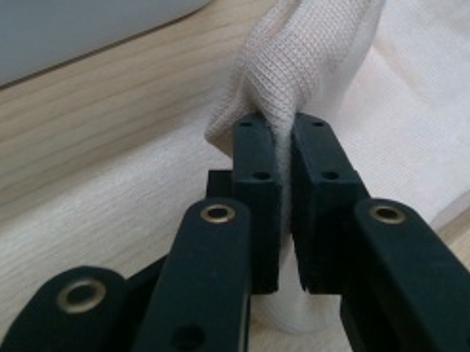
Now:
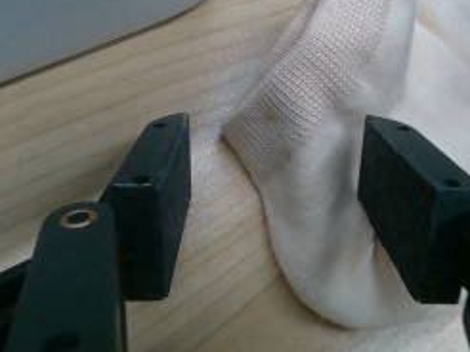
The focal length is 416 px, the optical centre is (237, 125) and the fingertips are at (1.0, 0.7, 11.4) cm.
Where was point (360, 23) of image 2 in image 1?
[330, 25]
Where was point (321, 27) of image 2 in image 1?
[301, 24]
